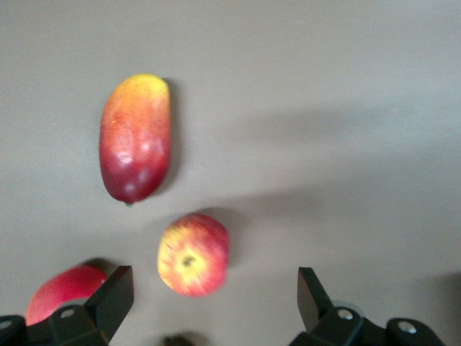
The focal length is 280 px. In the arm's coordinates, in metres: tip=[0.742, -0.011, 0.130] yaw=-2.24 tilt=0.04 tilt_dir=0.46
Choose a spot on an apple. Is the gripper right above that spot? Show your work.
Apple: at (193, 254)
Spot straight below the gripper: (224, 239)
Gap right in the picture: about -0.027 m
Gap up in the picture: about -0.010 m
Picture right, in the arm's axes = (cos(yaw), sin(yaw)) = (cos(-2.24), sin(-2.24)) = (-0.620, -0.784)
Picture up, in the arm's axes = (-sin(yaw), cos(yaw)) = (0.784, -0.620)
Move = gap right * picture right + gap up * picture up = -0.027 * (-0.620, -0.784) + (-0.010) * (0.784, -0.620) = (0.009, 0.027) m
Goal = tip + move = (0.742, -0.011) + (0.009, 0.027) = (0.751, 0.016) m
Distance to move = sqrt(0.009^2 + 0.027^2) = 0.028 m
Lined up (within 0.02 m)? 0.028 >= 0.02, so no
